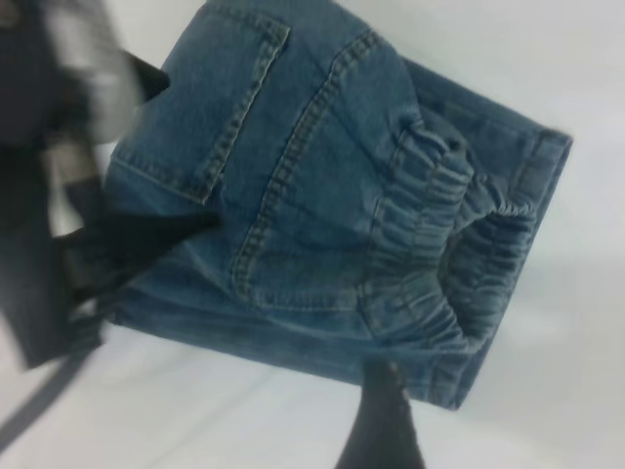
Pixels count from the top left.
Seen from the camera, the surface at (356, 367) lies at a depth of 35.9 cm.
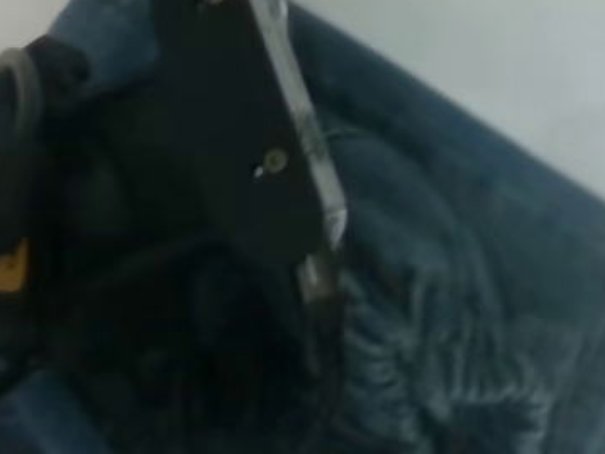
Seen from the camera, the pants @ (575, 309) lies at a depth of 37.3 cm.
